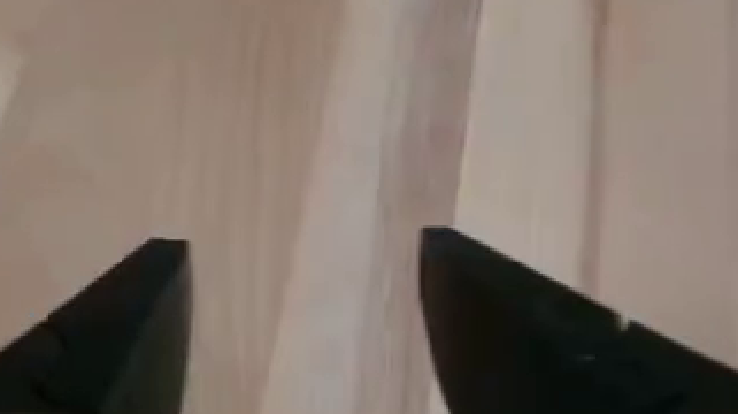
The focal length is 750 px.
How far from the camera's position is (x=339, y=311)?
21.9cm

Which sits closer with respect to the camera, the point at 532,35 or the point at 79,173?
the point at 79,173

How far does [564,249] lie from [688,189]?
0.052 m

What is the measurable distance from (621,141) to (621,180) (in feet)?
0.045

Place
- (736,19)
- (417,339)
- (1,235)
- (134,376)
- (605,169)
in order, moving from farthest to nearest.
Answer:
(736,19) > (605,169) > (417,339) > (1,235) > (134,376)

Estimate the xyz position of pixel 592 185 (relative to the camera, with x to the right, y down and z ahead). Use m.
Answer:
(0.069, -0.008, 0.255)

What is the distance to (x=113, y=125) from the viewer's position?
21.2 cm

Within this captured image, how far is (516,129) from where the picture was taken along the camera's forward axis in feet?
0.829

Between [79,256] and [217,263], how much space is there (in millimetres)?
39

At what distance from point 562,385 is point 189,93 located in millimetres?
171

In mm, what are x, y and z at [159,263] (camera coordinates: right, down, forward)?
(-26, 7, 91)

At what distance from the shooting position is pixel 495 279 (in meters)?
0.093

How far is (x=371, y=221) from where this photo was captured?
0.752 ft

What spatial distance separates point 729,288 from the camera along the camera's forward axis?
0.853 feet

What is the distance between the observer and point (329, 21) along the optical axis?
9.57 inches

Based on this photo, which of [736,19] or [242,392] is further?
[736,19]

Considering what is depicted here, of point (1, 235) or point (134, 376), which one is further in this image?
point (1, 235)

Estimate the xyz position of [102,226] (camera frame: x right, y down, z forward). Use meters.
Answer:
(-0.075, 0.006, 0.204)

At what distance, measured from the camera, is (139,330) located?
0.236ft

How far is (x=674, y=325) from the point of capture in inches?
9.86

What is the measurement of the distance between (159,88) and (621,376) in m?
0.178

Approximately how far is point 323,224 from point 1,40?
0.112 meters

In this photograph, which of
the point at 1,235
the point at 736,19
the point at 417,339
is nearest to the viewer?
the point at 1,235
